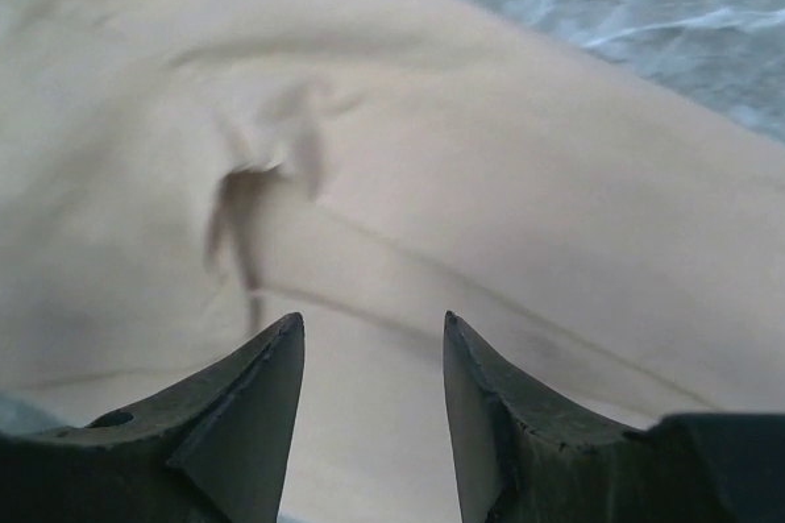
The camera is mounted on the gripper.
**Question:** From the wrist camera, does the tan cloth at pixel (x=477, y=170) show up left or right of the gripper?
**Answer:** Looks like right.

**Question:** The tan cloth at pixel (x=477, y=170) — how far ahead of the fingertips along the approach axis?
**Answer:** 3.4 in in the pointing direction.

